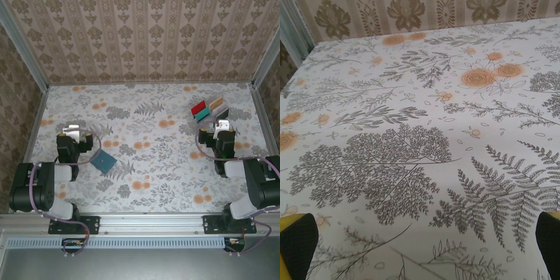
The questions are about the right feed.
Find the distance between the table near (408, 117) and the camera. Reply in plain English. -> About 0.251 m from the camera.
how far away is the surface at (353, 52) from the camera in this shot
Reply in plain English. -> About 0.376 m from the camera.
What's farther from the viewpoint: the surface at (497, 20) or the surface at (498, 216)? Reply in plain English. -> The farther one is the surface at (497, 20).
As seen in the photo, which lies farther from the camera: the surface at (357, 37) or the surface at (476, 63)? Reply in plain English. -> The surface at (357, 37) is further.
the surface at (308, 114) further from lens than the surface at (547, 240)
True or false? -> true
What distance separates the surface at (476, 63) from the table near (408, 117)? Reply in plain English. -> Best guess: 0.130 m.
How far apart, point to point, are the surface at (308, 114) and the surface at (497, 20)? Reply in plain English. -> roughly 0.351 m
